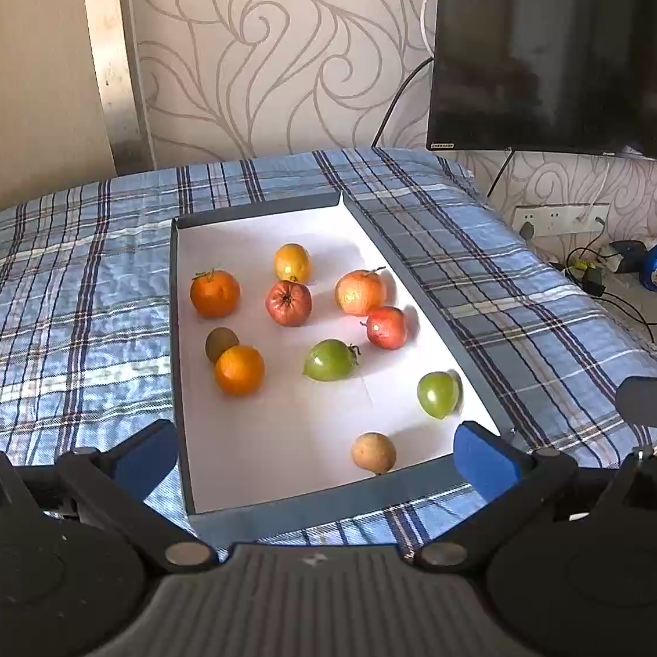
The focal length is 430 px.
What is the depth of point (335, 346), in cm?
27.5
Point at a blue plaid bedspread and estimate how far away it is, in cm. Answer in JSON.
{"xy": [28, 331], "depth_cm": 33.4}
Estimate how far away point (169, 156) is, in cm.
65.0
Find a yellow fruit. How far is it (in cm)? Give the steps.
Location: (292, 262)
Opposite edges: (273, 260), (310, 265)
Span in the image = sqrt((310 - 273)**2 + (265 - 260)**2) = 37 px
Real span ~ 3.1 cm
Distance from the camera = focal length * real span / span in the image = 430 * 3.1 / 37 = 36.0 cm
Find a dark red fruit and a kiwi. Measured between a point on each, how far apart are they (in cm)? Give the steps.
Dark red fruit: pixel (288, 303), depth ~ 30.3 cm
Kiwi: pixel (218, 340), depth ~ 29.0 cm
Offset in the image plane ~ 5.3 cm
Depth offset = 30.3 - 29.0 = 1.3 cm
Total distance = sqrt(offset in the image plane**2 + depth offset**2) = sqrt(5.3**2 + 1.3**2) = 5.5 cm
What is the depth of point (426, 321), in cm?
29.2
